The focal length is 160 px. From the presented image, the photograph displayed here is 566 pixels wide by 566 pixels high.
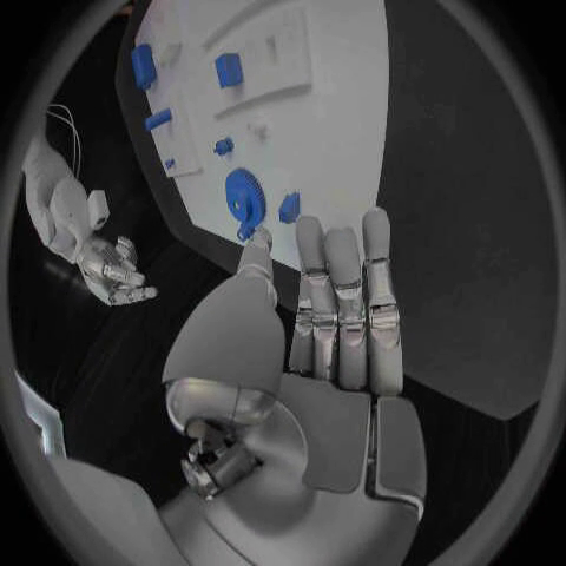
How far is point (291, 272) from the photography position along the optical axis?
0.819ft

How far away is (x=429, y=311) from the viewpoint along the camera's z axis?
0.478 ft

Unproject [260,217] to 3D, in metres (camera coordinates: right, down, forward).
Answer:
(-0.034, -0.070, 0.204)

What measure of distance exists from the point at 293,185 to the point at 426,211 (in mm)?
134

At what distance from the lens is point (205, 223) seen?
12.39 inches

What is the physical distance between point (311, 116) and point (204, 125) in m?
0.152

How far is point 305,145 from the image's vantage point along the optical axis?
128 mm

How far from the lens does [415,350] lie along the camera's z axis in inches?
7.56

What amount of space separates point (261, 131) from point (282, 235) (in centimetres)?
11.2

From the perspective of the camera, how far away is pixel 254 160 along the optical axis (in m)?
0.167

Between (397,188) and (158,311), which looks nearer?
(397,188)

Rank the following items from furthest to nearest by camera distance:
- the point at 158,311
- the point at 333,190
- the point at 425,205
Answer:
the point at 158,311 > the point at 333,190 > the point at 425,205

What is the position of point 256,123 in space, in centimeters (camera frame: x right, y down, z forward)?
(-3.0, -13.3, 13.4)

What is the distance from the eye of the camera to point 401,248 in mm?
137

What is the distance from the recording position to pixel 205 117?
0.150 metres

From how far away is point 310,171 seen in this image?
0.143 metres

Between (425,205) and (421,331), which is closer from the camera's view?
(425,205)

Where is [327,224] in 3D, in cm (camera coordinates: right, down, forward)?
(4.7, -5.3, 17.3)

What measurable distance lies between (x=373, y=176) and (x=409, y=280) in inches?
3.97

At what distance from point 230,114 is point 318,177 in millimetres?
118

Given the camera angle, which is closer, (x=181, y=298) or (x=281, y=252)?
(x=281, y=252)

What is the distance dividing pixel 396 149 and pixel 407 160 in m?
0.011

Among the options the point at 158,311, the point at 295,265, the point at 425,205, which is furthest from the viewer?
the point at 158,311
